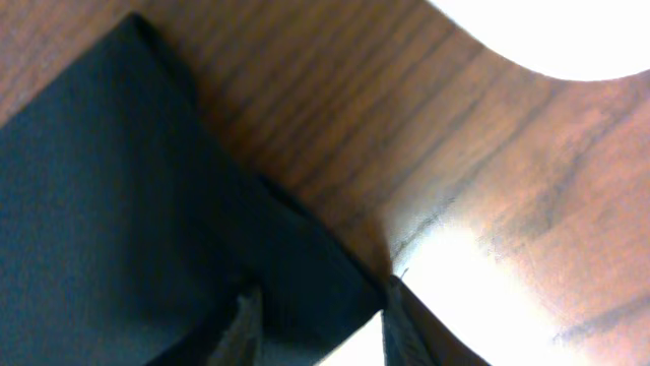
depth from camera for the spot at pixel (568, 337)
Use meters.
The camera is 0.099 m from the spot at pixel (568, 337).
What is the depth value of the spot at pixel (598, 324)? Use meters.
Somewhere near 0.098 m.
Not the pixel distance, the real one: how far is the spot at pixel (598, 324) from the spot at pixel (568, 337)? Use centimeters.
They're about 0.9 cm apart.
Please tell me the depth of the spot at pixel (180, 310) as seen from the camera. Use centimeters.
9.2 cm from the camera.
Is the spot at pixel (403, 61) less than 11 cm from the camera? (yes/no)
Yes
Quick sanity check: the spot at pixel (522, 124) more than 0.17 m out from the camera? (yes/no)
No
